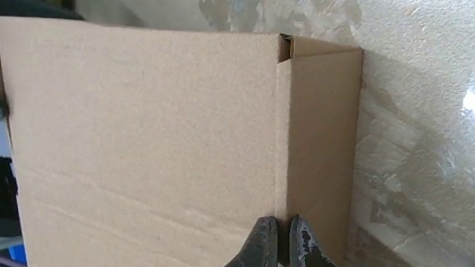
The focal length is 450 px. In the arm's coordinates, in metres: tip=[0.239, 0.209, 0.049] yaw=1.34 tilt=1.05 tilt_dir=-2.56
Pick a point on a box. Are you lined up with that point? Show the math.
Box: pixel (146, 164)
Spot straight below the gripper: (335, 210)
Error right in the image ≈ -0.058 m
Error up in the image ≈ 0.014 m
Image right, in the arm's axes = (cos(yaw), sin(yaw)) = (cos(1.34), sin(1.34)) = (0.229, 0.973)
Image up, in the arm's axes = (-sin(yaw), cos(yaw)) = (-0.973, 0.229)
Move = error right * image right + error up * image up = -0.058 * (0.229, 0.973) + 0.014 * (-0.973, 0.229) = (-0.027, -0.053) m
Goal = tip + move = (0.239, 0.209) + (-0.027, -0.053) = (0.212, 0.156) m
Distance to move = sqrt((-0.027)^2 + (-0.053)^2) = 0.059 m
Lined up (within 0.02 m)? 0.059 >= 0.02, so no
